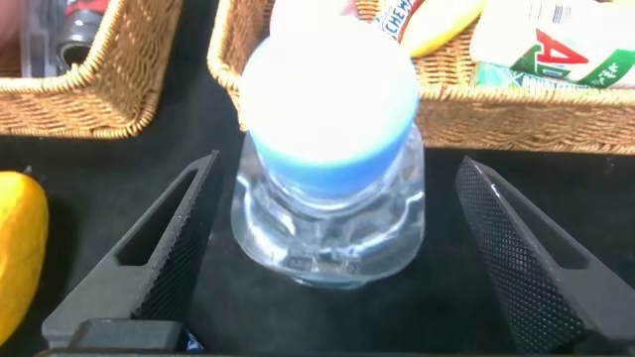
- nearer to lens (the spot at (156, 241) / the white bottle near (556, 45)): spot at (156, 241)
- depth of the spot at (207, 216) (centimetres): 11
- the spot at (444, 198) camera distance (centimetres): 22
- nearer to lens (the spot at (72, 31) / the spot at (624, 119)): spot at (624, 119)
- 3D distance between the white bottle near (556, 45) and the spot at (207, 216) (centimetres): 23
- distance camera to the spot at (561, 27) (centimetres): 20
